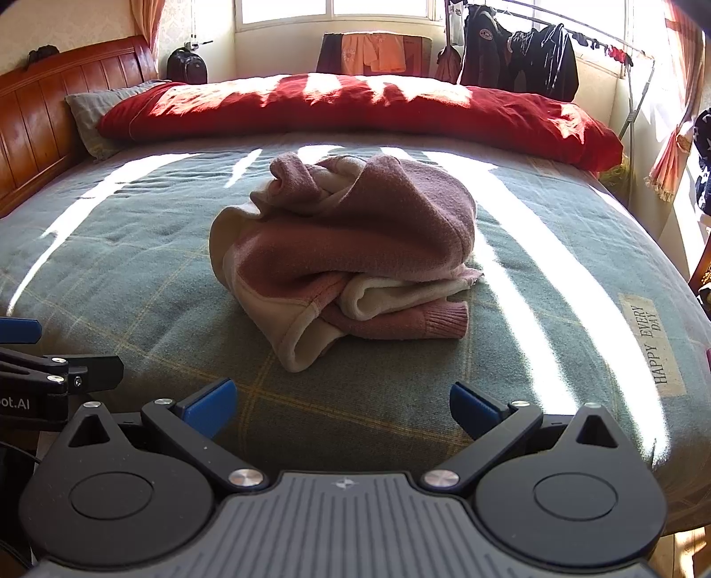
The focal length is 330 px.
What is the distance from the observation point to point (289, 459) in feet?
0.750

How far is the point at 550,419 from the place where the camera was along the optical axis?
0.265 ft

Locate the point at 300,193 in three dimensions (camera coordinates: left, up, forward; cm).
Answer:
(3.5, 8.7, 24.6)

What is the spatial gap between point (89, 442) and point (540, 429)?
0.127 metres

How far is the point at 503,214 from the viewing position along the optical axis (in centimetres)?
46.3

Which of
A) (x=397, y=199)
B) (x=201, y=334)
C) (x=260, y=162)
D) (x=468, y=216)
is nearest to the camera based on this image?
(x=397, y=199)

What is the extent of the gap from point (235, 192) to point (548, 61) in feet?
6.768

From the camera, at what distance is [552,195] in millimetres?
552

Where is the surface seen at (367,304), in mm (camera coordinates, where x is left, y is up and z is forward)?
(-17, 1, 256)

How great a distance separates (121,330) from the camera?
0.291 meters

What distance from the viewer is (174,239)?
41.7 cm

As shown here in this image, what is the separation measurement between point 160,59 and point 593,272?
2298 millimetres

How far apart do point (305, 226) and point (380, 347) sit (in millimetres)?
116

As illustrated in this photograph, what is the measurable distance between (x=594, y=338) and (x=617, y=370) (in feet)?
0.147

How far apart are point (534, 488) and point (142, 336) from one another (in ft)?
1.111

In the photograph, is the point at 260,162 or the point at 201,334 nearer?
the point at 201,334

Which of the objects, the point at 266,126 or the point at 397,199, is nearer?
the point at 397,199

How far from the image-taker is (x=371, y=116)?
77.3 cm

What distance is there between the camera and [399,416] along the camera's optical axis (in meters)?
0.237

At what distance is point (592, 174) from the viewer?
0.754 m

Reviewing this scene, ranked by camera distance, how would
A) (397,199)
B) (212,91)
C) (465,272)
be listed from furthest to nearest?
1. (212,91)
2. (465,272)
3. (397,199)

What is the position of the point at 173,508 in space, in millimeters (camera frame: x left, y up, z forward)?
(30, -36, 44)

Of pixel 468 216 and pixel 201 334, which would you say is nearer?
pixel 468 216
